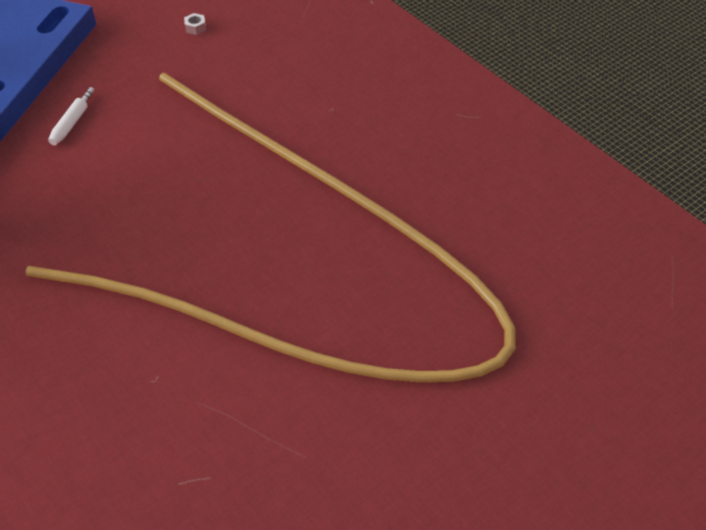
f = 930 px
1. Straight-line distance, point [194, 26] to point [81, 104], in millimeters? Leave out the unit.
97
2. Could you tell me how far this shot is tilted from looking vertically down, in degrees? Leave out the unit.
40
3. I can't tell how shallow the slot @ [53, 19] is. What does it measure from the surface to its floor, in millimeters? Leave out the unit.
8
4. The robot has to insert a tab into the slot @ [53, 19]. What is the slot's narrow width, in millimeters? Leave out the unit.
12
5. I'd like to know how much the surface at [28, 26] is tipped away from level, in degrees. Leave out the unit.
0
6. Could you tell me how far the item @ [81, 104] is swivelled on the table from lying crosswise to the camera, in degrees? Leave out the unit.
73
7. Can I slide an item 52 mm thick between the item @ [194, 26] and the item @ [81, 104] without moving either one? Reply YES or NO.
YES
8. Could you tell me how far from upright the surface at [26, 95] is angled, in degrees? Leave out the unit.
0
